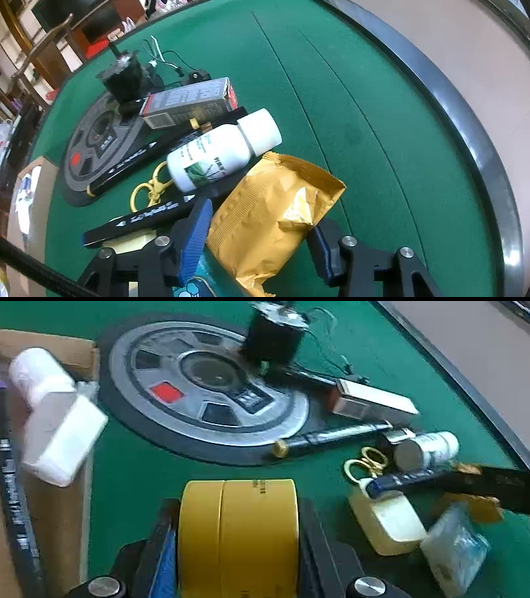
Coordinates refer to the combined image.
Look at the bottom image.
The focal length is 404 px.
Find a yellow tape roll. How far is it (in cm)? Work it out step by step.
Pixel: (238, 542)
Edge pixels: (177, 543), (299, 543)
Size in the image = 299 − 177 = 122 px
Physical size ≈ 3.1 cm
Depth = focal length × physical size / size in the image = 404 × 3.1 / 122 = 10.3 cm
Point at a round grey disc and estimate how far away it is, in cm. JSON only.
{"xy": [211, 386], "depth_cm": 35.6}
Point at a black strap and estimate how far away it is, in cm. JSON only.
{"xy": [13, 490], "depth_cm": 17.8}
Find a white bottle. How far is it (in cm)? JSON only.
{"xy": [41, 376], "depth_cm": 24.9}
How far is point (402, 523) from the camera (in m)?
0.264
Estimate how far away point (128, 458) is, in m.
0.265
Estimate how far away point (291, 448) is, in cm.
31.0
